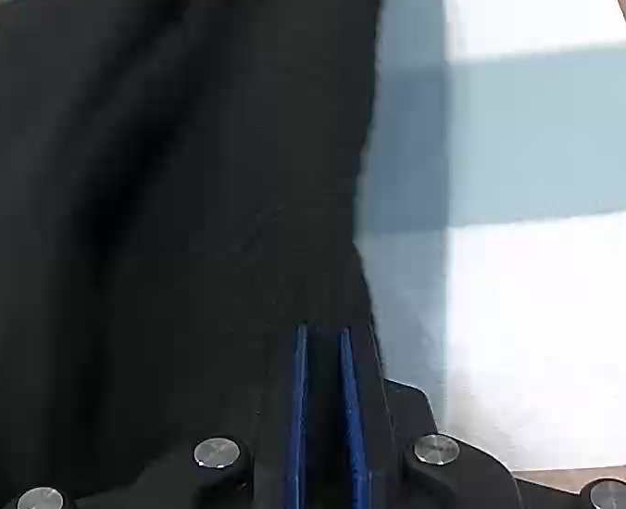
**the camera and pixel (x=122, y=94) less than 5in apart?**
No

**In this picture, how far from the camera is pixel (x=528, y=214) (inches)?**
5.3

**Is pixel (x=560, y=160) farther from the camera than pixel (x=127, y=103)?**
No

**depth of pixel (x=521, y=115)
Measure in inches.**
5.8

**What is the depth value of pixel (x=310, y=147) (inches)?**
6.0

